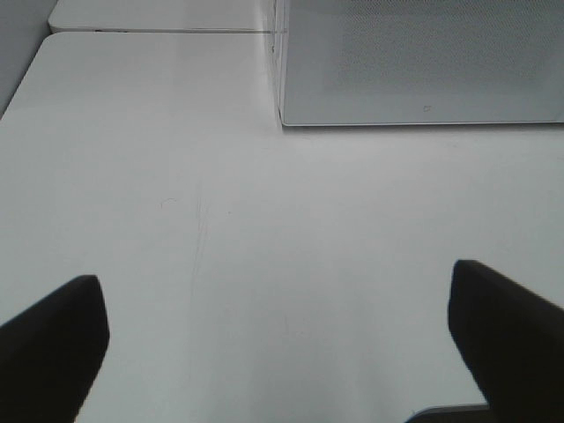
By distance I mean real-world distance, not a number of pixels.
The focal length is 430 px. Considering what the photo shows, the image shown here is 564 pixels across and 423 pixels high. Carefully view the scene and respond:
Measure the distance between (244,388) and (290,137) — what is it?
11.78 inches

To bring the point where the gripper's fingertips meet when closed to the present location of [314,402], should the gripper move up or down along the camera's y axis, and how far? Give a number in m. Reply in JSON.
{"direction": "down", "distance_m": 0.129}

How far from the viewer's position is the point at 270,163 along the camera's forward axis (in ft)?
1.665

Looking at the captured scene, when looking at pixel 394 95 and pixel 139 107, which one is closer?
pixel 394 95

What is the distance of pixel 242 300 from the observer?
39.1 cm

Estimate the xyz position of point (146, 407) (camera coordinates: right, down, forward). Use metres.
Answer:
(-0.101, 0.162, 0.330)

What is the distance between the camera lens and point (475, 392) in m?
0.345

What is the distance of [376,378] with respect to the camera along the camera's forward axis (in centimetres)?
35.0

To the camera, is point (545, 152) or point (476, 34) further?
point (545, 152)

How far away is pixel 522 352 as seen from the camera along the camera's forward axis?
91 mm

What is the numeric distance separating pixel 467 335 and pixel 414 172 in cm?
40.6

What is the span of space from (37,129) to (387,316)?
1.511ft

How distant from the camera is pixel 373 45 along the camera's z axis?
46.4cm

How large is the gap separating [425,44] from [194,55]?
1.120 feet

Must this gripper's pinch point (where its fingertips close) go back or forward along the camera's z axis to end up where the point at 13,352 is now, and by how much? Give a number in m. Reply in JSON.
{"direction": "back", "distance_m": 0.039}

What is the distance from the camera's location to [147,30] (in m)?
0.697

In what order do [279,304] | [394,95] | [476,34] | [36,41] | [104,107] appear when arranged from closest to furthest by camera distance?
[279,304] < [476,34] < [394,95] < [104,107] < [36,41]

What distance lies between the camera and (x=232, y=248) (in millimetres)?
428

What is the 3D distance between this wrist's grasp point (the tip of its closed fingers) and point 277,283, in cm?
28.8

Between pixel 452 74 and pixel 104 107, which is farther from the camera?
pixel 104 107

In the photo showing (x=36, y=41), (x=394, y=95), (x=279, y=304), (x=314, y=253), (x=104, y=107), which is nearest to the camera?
(x=279, y=304)

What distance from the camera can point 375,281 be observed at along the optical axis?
0.408 meters

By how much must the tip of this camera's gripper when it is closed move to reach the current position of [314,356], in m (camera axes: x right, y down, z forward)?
(0.028, 0.103, 0.239)

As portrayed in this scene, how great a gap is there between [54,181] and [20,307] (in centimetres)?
15.1

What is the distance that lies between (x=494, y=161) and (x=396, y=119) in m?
0.124

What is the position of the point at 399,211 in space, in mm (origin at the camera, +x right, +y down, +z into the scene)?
(127, 21, 463)

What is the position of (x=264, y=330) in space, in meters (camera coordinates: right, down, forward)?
(-0.013, 0.118, 0.373)
